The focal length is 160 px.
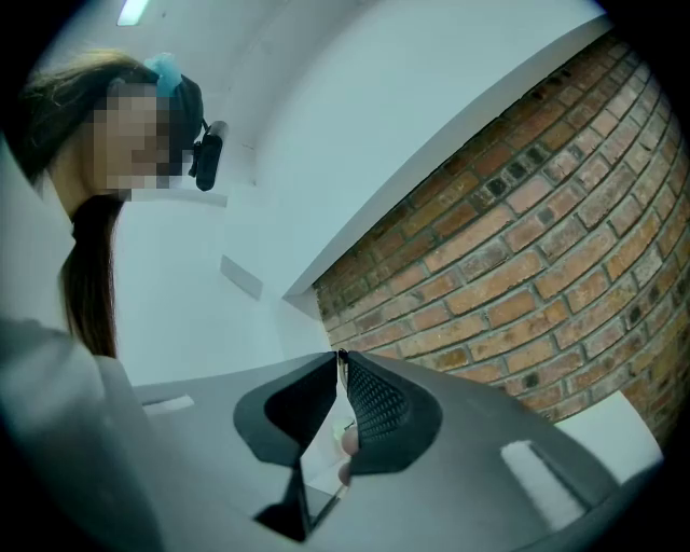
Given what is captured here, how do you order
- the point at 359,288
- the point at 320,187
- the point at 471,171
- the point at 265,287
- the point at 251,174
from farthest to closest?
the point at 251,174, the point at 265,287, the point at 359,288, the point at 320,187, the point at 471,171

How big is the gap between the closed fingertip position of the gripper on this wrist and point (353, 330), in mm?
488

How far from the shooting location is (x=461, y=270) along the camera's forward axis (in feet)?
1.097

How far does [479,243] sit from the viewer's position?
308mm

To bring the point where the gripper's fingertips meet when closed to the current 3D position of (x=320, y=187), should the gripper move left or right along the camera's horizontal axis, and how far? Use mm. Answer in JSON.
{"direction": "left", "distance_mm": 71}

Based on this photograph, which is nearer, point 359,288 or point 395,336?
point 395,336

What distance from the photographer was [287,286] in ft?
1.957

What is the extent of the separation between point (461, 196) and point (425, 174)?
0.108 m

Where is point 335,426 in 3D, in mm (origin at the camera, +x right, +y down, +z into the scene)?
(-30, 448, 377)

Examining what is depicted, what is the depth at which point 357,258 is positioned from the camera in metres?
0.567

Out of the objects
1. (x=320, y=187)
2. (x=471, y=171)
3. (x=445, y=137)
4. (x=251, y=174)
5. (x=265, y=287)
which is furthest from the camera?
(x=251, y=174)

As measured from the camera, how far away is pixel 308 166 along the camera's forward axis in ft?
1.707

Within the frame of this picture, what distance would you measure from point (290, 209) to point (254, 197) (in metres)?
0.491

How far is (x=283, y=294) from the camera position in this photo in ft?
2.062

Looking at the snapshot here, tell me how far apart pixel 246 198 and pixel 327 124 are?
2.142 ft

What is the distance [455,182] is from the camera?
34.3 centimetres

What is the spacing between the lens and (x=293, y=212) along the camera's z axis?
0.570 m

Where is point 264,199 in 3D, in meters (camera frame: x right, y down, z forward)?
(-0.459, -0.423, 0.819)

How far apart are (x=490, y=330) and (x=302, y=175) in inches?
29.24

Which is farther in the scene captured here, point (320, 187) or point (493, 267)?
point (320, 187)

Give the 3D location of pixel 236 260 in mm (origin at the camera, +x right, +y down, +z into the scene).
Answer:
(-495, -65, 657)

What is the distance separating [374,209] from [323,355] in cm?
37.8

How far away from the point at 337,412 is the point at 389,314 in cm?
44.5

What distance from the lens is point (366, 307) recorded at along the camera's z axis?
0.531 metres

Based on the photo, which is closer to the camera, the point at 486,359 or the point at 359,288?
the point at 486,359

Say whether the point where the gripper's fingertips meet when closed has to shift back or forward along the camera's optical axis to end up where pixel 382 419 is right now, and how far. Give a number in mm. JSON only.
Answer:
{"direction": "back", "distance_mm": 40}

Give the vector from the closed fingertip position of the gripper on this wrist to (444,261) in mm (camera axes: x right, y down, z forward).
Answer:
(250, -86, 258)
